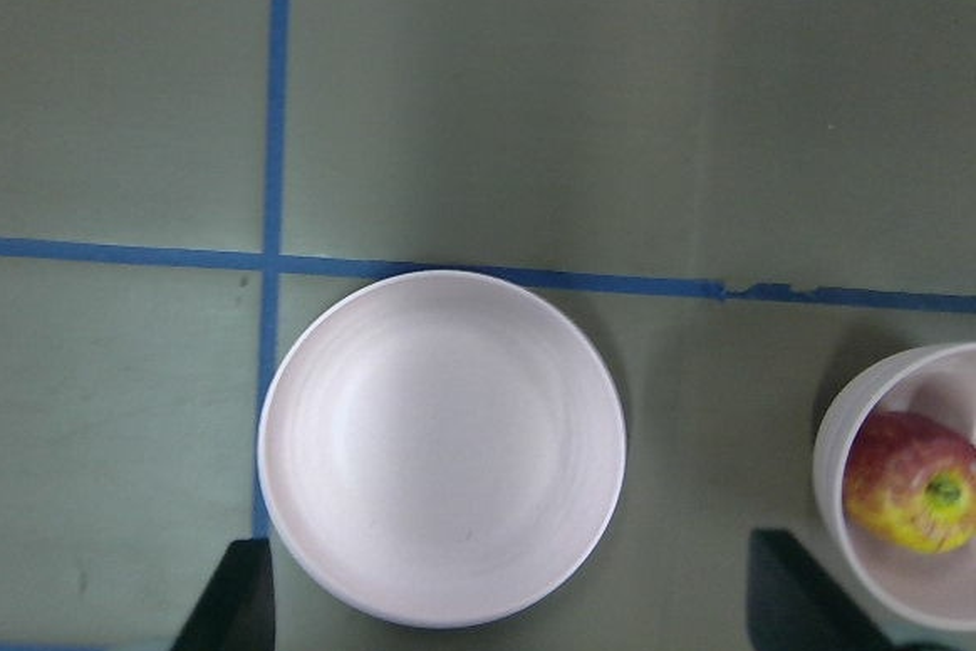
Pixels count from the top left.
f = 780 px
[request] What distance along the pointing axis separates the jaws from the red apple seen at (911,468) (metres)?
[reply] Around 0.226 metres forward.
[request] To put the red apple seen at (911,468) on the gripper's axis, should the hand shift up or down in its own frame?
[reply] You'd move down.
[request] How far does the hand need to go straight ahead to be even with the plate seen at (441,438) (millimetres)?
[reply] Close to 281 millimetres.
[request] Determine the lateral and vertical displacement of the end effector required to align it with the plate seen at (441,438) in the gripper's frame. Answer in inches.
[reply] Go 0.5 inches to the left and 2.6 inches down.
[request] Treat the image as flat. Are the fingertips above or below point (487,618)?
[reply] In the image, the fingertips are above point (487,618).
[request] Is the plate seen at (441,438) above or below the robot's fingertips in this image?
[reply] The plate seen at (441,438) appears above the robot's fingertips in the image.
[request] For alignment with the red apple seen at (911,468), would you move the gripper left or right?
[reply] For the red apple seen at (911,468), it's right.
